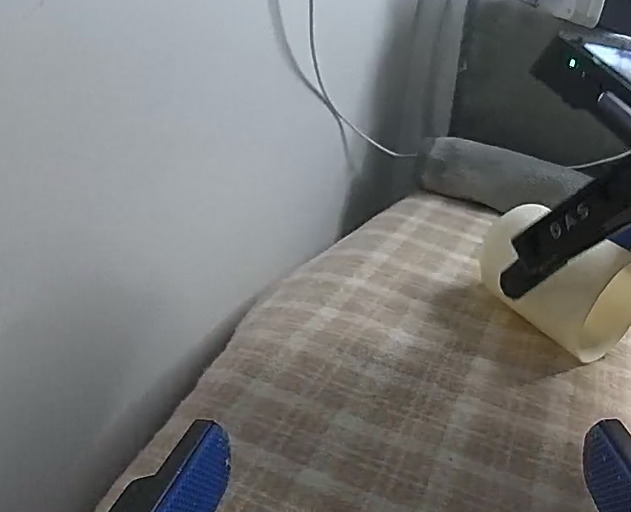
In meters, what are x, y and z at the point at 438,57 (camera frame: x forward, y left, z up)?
(0.486, -0.118, 0.204)

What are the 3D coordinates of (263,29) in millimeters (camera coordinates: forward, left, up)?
(300, 37, 141)

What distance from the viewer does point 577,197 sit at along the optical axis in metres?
0.206

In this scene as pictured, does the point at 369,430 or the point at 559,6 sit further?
the point at 559,6

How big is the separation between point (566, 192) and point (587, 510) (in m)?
0.315

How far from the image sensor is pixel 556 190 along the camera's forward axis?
0.428m

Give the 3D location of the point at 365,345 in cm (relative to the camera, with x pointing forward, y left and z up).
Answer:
(28.8, -2.8, -5.1)

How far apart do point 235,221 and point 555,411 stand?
0.769 feet

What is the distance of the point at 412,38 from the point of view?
1.625ft

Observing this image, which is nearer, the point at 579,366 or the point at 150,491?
the point at 150,491

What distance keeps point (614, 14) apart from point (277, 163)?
1.128ft

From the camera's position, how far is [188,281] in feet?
1.054

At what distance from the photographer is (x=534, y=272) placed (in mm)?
251

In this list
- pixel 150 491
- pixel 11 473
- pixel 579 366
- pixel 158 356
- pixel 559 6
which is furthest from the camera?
pixel 559 6

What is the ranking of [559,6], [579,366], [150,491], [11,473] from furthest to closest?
1. [559,6]
2. [579,366]
3. [11,473]
4. [150,491]

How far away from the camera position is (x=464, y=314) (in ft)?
1.045

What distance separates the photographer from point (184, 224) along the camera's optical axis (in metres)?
0.302

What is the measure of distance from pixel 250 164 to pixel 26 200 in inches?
6.75

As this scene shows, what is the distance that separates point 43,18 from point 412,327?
0.257 m

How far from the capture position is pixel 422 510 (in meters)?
0.192

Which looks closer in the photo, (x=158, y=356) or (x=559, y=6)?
(x=158, y=356)

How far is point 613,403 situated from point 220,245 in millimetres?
266

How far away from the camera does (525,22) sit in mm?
429
